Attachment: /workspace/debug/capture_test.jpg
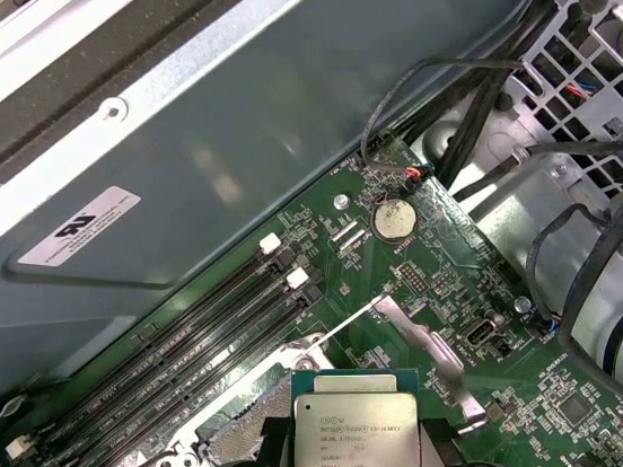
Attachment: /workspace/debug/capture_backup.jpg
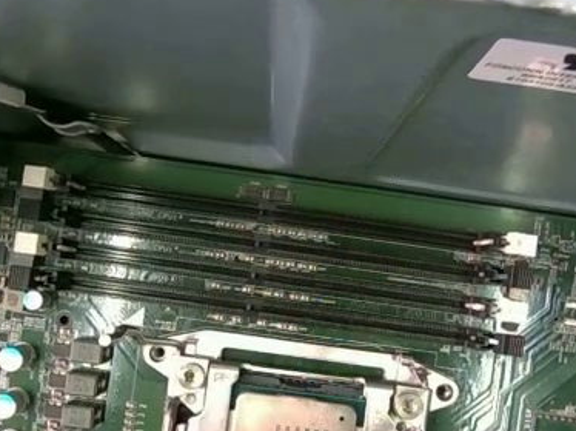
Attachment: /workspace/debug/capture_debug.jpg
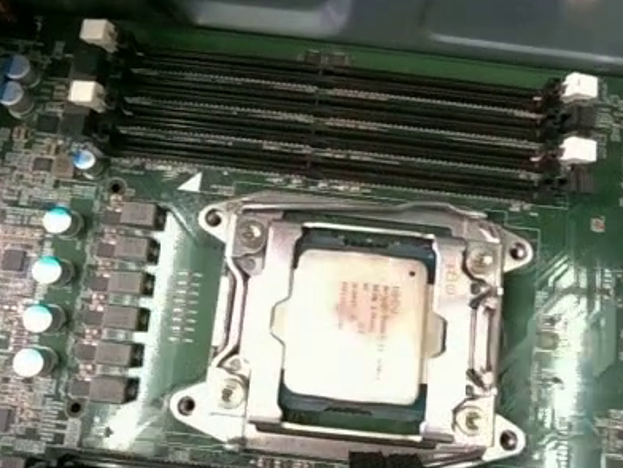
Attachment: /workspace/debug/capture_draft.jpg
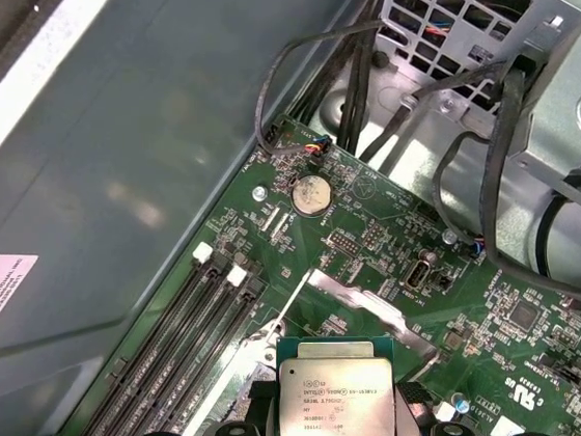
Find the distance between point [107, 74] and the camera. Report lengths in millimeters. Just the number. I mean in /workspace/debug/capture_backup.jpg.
140
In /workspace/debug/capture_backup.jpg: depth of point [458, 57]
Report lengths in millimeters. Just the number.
95
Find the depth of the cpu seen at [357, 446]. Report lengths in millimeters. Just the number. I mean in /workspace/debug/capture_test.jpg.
147
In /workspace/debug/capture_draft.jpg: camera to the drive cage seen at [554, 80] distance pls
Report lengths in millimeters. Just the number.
132
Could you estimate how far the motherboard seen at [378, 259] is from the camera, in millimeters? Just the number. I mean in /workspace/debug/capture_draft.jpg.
209
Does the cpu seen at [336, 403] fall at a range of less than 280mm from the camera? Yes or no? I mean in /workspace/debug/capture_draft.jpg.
Yes
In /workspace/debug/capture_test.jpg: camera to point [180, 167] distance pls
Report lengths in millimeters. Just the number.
122
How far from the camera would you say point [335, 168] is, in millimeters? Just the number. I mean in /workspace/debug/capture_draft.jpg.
217
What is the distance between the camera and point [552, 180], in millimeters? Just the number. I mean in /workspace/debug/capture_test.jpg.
233
